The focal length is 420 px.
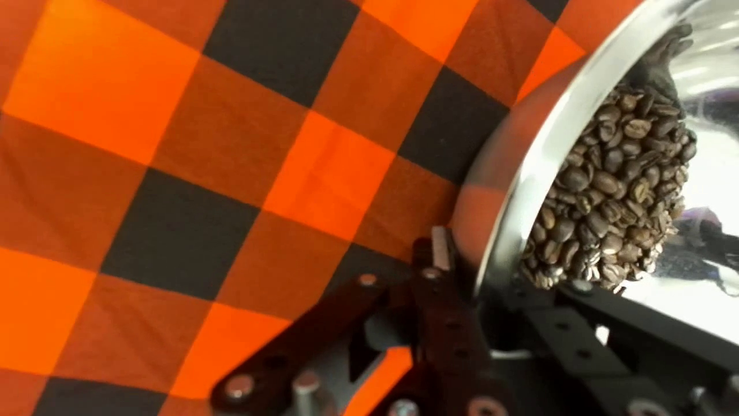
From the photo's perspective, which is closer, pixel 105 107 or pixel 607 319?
pixel 607 319

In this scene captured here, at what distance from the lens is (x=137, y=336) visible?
0.512ft

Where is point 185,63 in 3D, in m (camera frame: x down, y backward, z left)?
(-0.047, -0.138, 0.060)

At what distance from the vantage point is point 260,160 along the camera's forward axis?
0.155 metres

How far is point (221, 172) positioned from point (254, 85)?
3.3 centimetres

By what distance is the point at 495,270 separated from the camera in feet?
0.366

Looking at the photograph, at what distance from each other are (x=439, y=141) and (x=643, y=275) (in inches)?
4.58

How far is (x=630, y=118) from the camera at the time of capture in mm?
174

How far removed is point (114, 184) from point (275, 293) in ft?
0.230

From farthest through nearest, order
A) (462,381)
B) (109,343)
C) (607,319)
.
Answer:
(109,343) → (607,319) → (462,381)

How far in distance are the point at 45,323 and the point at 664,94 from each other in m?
0.247

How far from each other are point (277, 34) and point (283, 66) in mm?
10

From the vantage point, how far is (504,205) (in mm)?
108

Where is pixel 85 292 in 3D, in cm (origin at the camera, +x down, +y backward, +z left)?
(2.9, -14.6, 9.8)

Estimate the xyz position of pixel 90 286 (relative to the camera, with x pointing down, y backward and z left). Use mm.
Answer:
(27, -146, 96)

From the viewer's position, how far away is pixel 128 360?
157 millimetres

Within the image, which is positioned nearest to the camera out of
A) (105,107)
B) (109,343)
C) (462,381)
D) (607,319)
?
(462,381)

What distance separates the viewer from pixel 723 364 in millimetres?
92

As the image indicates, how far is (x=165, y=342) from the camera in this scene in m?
0.161

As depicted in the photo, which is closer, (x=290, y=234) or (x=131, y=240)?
(x=131, y=240)

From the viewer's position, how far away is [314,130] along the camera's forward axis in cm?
15.9

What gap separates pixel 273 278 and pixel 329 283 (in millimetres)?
24

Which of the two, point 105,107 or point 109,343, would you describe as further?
point 109,343
